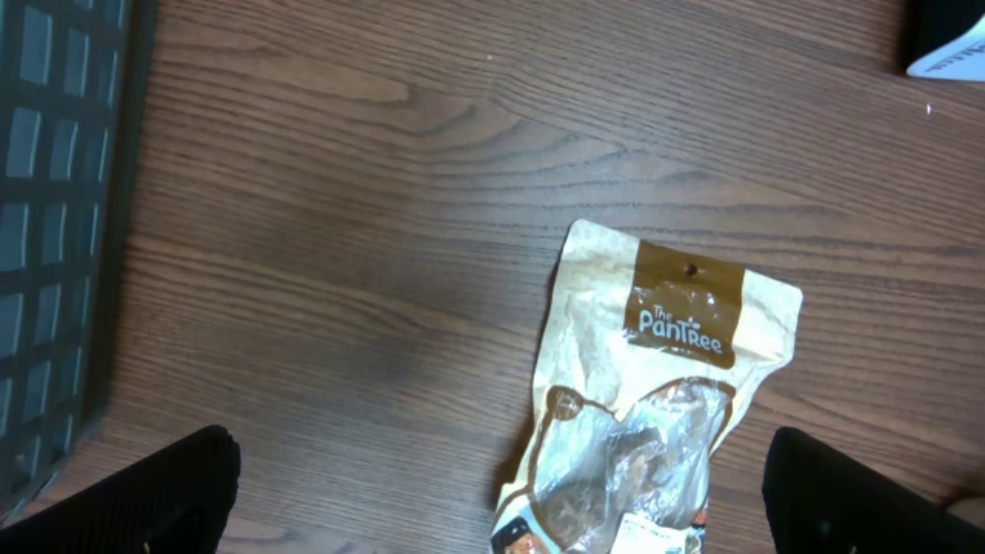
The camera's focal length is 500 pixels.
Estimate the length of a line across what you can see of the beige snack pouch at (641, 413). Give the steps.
Actual size ≈ 13.0 cm
Opposite edges: (532, 385), (726, 435)
Size in pixels = √((726 − 532)² + (435 − 385)²) = 200 px
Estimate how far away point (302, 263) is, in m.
0.295
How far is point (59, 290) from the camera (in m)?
0.223
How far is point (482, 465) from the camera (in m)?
0.318
